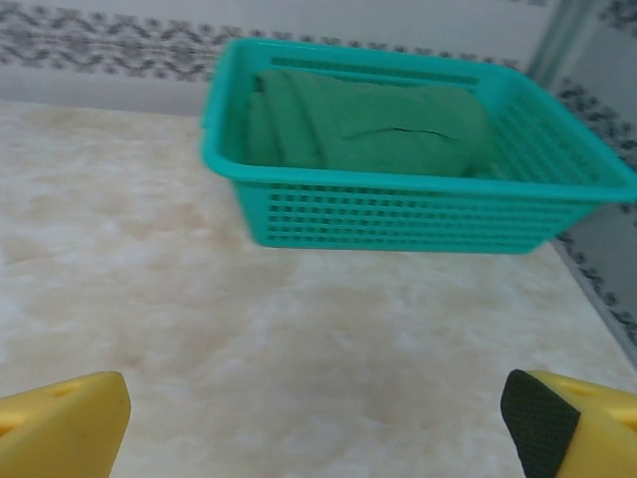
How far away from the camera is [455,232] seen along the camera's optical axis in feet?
1.128

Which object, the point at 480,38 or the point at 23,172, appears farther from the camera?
the point at 480,38

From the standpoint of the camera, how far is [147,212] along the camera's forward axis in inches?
14.43

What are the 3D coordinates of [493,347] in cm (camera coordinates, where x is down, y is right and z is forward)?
(8.2, 13.9, 30.9)

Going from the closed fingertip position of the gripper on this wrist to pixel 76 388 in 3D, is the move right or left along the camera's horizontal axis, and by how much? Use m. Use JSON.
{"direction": "left", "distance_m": 0.051}

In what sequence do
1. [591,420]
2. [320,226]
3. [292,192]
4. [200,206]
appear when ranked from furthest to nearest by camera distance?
1. [200,206]
2. [320,226]
3. [292,192]
4. [591,420]

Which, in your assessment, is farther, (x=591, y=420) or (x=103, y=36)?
(x=103, y=36)

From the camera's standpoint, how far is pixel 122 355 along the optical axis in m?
0.266

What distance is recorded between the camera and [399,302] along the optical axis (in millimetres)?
329

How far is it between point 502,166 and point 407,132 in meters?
0.205

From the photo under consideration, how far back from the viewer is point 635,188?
306mm

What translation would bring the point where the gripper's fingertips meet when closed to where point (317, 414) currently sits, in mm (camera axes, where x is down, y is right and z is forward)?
(76, -2, 161)

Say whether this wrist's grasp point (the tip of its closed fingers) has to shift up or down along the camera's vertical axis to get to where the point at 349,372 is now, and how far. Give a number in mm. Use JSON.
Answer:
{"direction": "down", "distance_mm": 57}

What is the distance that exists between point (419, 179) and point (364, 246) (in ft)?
0.332

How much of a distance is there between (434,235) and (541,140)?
0.186 meters

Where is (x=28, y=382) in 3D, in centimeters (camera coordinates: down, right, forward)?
(8.8, -18.3, 24.4)

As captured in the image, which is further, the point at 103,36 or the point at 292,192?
the point at 103,36

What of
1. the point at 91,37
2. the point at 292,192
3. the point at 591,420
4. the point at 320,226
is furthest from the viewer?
the point at 91,37

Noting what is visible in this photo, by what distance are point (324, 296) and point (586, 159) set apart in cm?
27.2

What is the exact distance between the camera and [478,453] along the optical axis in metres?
0.249

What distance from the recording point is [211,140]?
272 mm

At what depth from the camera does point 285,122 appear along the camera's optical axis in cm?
31.1

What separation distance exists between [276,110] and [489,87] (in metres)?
0.326

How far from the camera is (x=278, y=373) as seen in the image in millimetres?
271

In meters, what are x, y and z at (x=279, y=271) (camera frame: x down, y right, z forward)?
(0.024, -0.034, 0.336)

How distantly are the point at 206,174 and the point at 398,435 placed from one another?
0.311 m

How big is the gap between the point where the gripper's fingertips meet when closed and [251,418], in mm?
177
